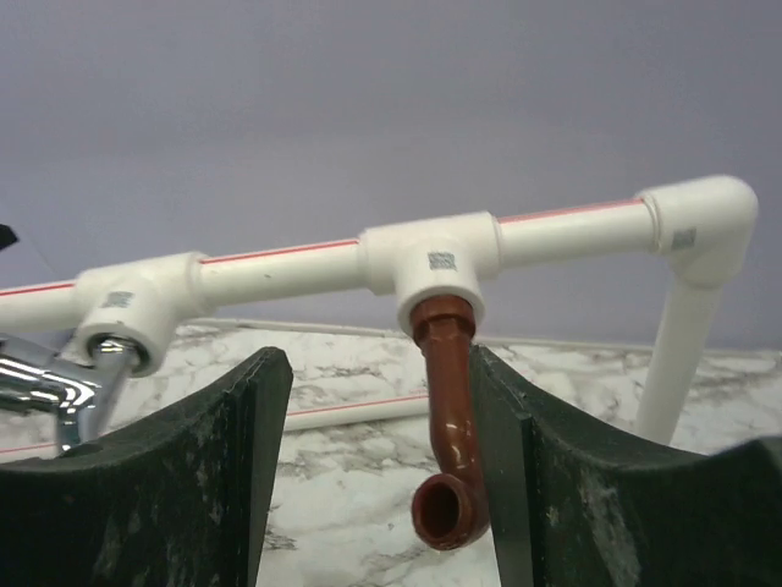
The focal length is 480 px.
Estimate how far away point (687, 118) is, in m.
0.47
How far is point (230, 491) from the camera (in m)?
0.10
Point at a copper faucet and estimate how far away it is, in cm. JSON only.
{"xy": [449, 502], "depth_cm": 13.8}
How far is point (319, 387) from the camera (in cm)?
68.3
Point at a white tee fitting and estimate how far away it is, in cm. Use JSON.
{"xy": [137, 302], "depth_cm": 21.4}
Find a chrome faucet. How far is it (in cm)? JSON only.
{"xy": [39, 382], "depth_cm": 17.9}
